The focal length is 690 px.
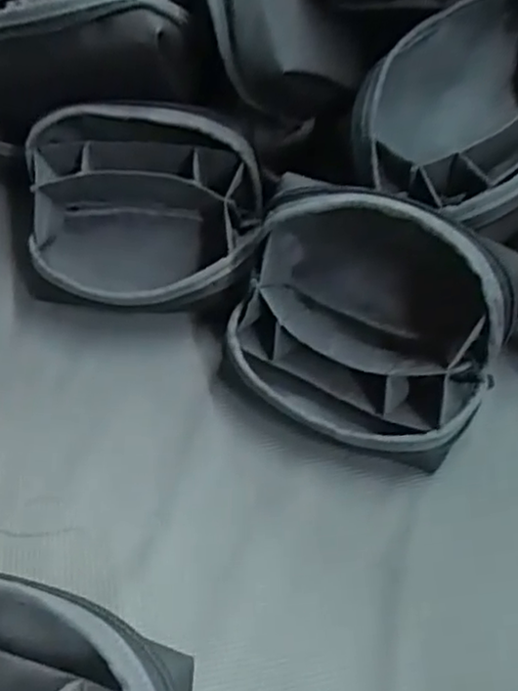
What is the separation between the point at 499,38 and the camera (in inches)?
20.10

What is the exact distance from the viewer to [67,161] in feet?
1.76

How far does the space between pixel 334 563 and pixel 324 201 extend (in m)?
0.20

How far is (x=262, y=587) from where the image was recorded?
37.4 centimetres

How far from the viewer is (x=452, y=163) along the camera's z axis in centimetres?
45.3

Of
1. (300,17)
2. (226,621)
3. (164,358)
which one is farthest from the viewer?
(164,358)

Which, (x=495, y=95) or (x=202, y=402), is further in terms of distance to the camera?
(x=495, y=95)

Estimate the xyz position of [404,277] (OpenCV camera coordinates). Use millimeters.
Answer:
(96, -44, 467)

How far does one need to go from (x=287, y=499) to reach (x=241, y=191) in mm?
241

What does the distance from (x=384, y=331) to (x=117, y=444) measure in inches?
7.41

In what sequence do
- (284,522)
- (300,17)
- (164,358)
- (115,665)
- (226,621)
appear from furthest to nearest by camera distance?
(164,358), (300,17), (284,522), (226,621), (115,665)

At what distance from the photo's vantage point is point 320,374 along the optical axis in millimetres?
454

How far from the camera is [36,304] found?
0.55m

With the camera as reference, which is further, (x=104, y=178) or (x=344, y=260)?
(x=104, y=178)

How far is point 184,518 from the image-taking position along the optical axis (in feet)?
1.34

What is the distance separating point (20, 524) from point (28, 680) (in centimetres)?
16.4

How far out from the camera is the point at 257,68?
45.7 centimetres

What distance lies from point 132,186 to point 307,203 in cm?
18.1

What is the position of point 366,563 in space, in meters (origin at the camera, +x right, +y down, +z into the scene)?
(0.060, 0.123, 0.378)

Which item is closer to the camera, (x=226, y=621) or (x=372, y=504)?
(x=226, y=621)

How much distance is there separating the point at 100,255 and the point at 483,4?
0.32 m

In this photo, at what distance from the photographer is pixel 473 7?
48.4 cm

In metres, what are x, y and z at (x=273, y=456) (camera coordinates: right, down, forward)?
(0.009, 0.072, 0.440)
